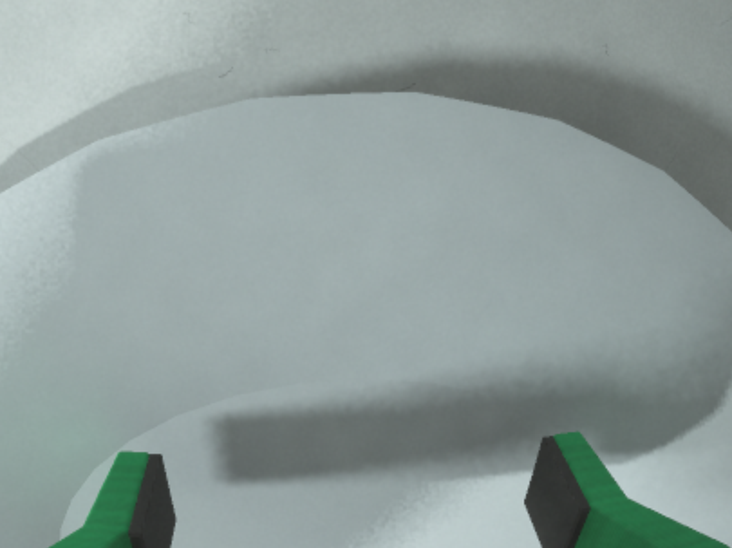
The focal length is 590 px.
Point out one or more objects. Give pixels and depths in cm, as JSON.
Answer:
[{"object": "plate", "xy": [320, 391], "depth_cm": 10.9}]

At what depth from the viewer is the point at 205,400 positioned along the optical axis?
0.349 ft

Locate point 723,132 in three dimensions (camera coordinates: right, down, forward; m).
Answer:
(0.074, -0.028, 0.103)

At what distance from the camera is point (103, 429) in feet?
0.34

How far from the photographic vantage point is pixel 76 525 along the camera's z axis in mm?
118

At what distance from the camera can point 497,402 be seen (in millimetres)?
117

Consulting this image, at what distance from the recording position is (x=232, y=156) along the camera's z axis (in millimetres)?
78

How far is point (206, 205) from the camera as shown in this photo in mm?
82

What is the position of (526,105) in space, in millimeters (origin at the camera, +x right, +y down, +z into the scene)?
(28, -29, 96)

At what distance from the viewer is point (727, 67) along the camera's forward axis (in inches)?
3.84

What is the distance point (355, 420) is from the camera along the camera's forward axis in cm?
11.3
